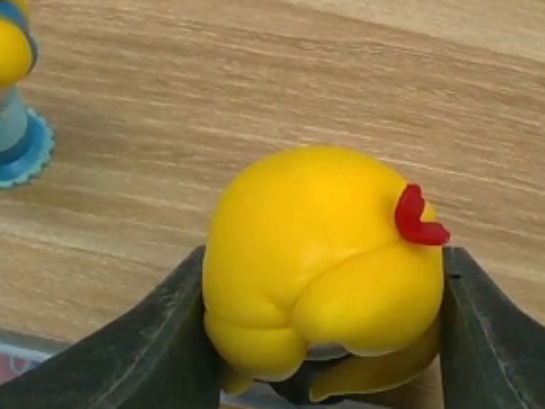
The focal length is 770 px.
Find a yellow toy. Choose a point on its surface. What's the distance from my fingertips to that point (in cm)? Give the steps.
Where the fingertips would meet: at (334, 263), depth ~ 14.9 cm
Yellow toy: at (324, 254), depth ~ 10.9 cm
Forward = object depth - fingertip depth = 10.9 - 14.9 = -4.0 cm
Right of the fingertips ~ 0.0 cm
Down from the fingertips ~ -0.7 cm
Straight-line distance = sqrt(forward**2 + right**2 + down**2) = sqrt((-4.0)**2 + 0.0**2 + (-0.7)**2) = 4.1 cm
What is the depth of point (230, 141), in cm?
17.1
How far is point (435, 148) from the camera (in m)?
0.18
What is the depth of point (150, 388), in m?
0.09
